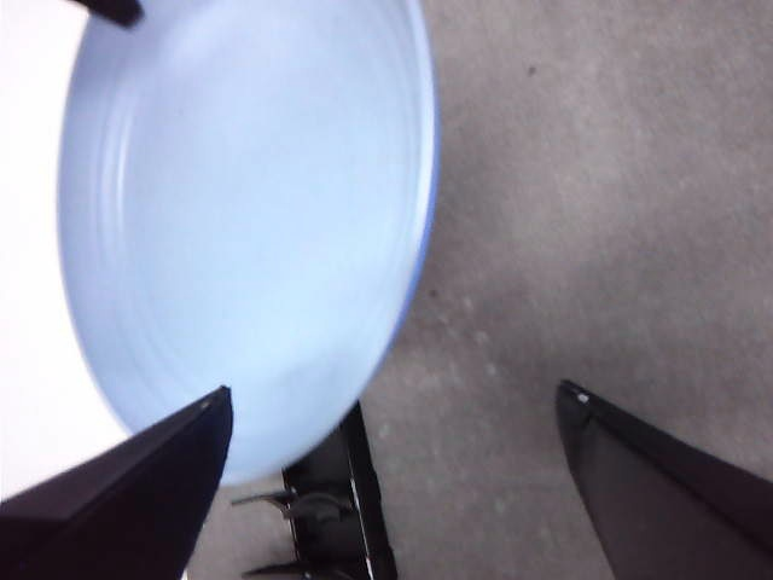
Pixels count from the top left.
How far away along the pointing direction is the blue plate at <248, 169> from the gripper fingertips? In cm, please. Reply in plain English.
For the fingertips to be even with the blue plate at <248, 169>, the arm must advance 11.4 cm.
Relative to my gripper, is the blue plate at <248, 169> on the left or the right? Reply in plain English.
To grasp the blue plate at <248, 169>, the jaws have to slide left.
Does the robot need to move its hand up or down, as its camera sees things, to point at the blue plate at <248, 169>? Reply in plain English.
The gripper, to aim squarely at the blue plate at <248, 169>, must move in the image up.
